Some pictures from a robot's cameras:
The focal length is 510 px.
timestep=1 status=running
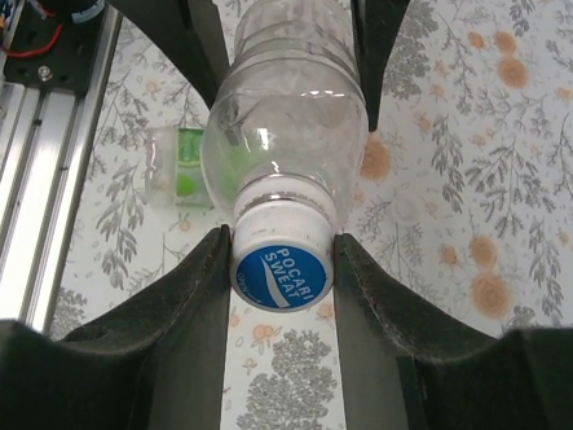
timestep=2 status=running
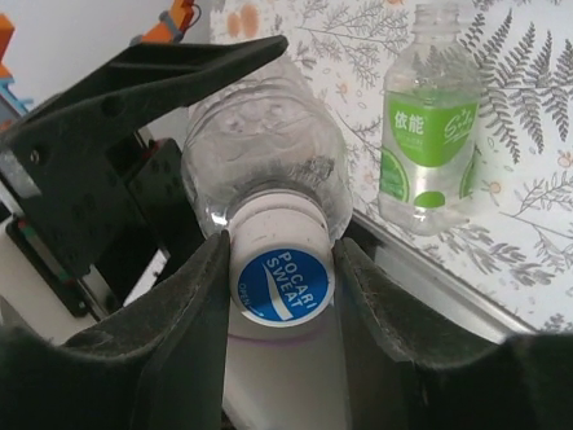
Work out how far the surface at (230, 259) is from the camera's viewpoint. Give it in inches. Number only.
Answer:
5.5
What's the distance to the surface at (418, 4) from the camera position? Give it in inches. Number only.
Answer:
14.9
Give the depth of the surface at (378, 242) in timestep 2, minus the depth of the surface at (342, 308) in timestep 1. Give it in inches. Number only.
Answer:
14.6
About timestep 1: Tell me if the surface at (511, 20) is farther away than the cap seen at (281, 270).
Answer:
Yes.
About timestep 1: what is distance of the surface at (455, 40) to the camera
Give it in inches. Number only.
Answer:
22.2
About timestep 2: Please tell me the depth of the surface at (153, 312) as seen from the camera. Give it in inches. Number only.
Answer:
3.4
